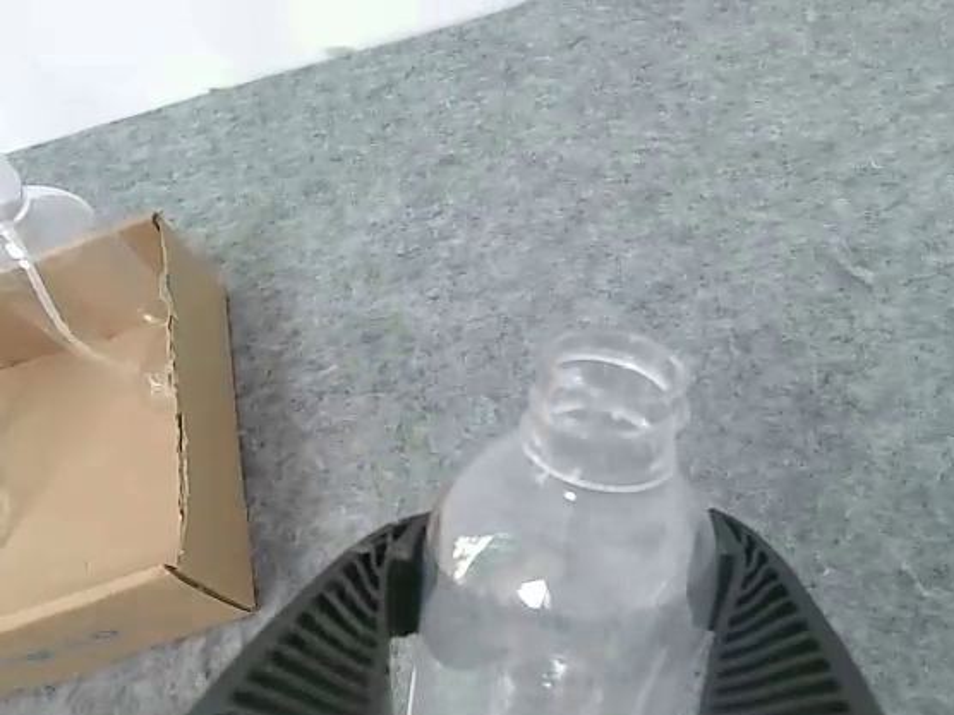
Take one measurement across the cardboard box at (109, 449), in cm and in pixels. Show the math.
True span ≈ 14.7 cm
Opposite edges: (90, 241), (128, 654)
Apparent span = √((128 - 90)² + (654 - 241)²) = 415 px
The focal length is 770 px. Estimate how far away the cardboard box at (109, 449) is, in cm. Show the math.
Distance = focal length · true span / apparent span = 770 · 14.7 / 415 = 27.3 cm
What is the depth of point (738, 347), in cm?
31.1
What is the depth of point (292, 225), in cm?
38.7
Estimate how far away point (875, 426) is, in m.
0.28
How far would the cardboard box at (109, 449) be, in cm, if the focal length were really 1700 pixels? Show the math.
Distance = focal length · true span / apparent span = 1700 · 14.7 / 415 = 60.2 cm
